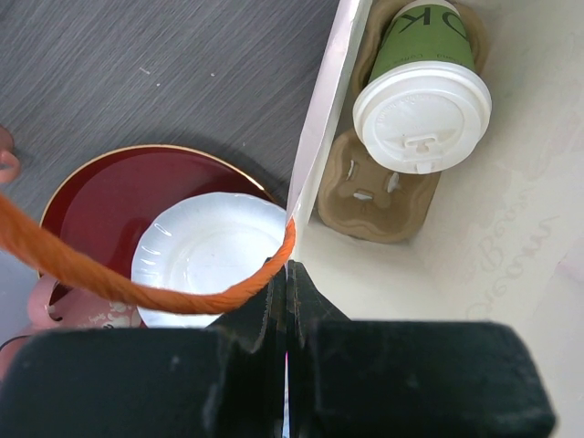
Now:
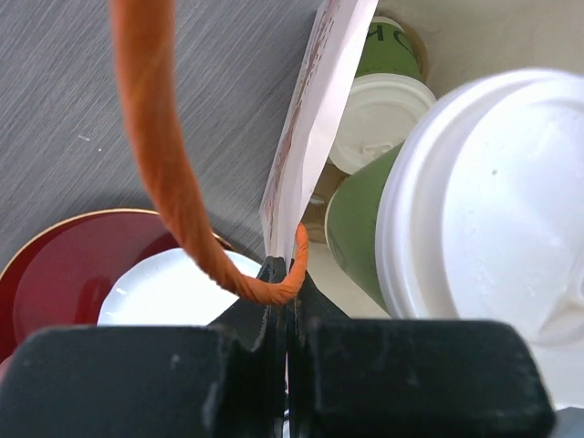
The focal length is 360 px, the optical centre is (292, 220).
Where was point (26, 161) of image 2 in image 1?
[88, 87]
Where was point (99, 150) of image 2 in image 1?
[158, 85]
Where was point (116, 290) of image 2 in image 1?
[155, 226]
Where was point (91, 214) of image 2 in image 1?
[142, 147]
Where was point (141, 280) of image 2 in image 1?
[181, 220]
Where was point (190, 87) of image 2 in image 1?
[255, 28]
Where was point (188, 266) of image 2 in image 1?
[228, 213]
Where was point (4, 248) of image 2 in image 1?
[59, 172]
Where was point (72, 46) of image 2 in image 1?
out of view
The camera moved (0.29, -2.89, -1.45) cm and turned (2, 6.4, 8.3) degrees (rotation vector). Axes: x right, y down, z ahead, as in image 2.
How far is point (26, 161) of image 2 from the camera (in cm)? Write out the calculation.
Same point in image 1: (88, 87)
Lens distortion: small
Without the rotation = (88, 87) rotated by (-2, -6.4, -8.3) degrees = (16, 127)
Shift in y = 127 − 161 = -34 px
Pixels from centre = 127 − 220 = -93 px
Depth = (focal length × move down − pixels from centre × move ahead) ÷ shift = (360 × (-2.89) − (-93) × (-1.45)) ÷ (-34) = (-1040.4 − 134.85) ÷ (-34) = -1175.25 ÷ (-34) = 34.6 cm
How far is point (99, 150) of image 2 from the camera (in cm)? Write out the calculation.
Same point in image 1: (158, 85)
Lens distortion: small
Without the rotation = (158, 85) rotated by (-2, -6.4, -8.3) degrees = (94, 117)
Shift in y = 117 − 150 = -33 px
Pixels from centre = 117 − 220 = -103 px
Depth = (focal length × move down − pixels from centre × move ahead) ÷ shift = (360 × (-2.89) − (-103) × (-1.45)) ÷ (-33) = (-1040.4 − 149.35) ÷ (-33) = -1189.75 ÷ (-33) = 36.1 cm
